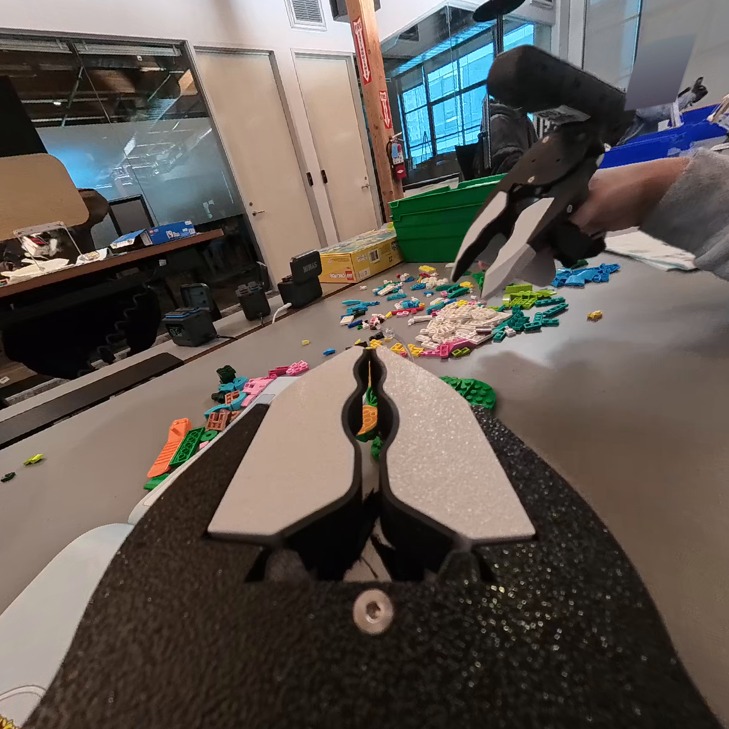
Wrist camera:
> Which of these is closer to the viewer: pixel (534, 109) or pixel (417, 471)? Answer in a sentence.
Measured from the camera, the closer of pixel (534, 109) and pixel (417, 471) is pixel (417, 471).
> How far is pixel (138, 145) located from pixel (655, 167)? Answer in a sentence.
The distance separating pixel (138, 145) and pixel (655, 167) is roughly 424.9cm.
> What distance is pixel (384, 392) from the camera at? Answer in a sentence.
The camera sees pixel (384, 392) at a depth of 10.1cm.
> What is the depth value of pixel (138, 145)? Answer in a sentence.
The depth at pixel (138, 145) is 329.7cm.
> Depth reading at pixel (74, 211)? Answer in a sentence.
The distance between the lens and pixel (74, 211) is 135.3cm.
